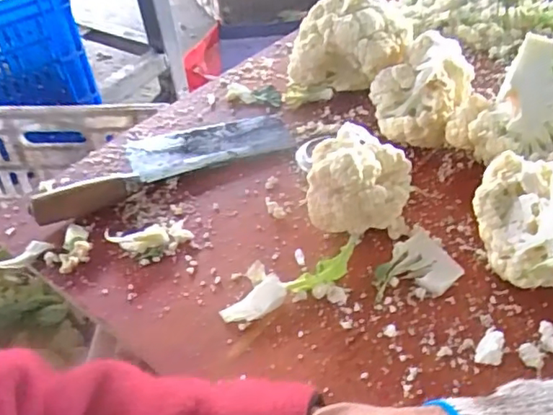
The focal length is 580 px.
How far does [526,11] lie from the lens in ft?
2.377

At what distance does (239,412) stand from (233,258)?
23.9cm

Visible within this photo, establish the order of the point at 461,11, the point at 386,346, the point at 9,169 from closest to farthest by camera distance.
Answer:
1. the point at 386,346
2. the point at 461,11
3. the point at 9,169

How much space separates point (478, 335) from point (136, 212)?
12.79 inches

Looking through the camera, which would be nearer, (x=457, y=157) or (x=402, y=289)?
(x=402, y=289)

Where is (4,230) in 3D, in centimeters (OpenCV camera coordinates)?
(-25.6, 2.2, 55.9)

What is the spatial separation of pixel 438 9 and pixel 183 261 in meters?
0.498

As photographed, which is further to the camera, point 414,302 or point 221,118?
point 221,118

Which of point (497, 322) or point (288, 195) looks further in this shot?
point (288, 195)

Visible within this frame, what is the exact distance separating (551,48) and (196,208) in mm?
352

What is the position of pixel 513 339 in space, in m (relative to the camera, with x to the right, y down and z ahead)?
(0.171, 0.095, 0.406)

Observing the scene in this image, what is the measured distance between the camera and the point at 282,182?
563mm

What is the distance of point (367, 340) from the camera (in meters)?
0.418

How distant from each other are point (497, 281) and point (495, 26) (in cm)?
41.0

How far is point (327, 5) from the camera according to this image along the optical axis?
0.633m

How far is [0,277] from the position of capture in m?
0.912

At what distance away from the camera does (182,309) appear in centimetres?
46.0

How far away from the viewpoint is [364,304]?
441 mm

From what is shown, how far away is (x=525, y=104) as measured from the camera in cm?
50.5

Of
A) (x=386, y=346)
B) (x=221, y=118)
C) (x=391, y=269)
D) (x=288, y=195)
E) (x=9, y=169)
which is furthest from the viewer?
(x=9, y=169)

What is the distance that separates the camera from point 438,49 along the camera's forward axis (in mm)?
567

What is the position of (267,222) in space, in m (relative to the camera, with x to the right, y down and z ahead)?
(-0.008, 0.014, 0.524)

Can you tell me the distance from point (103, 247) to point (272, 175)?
17.2 centimetres
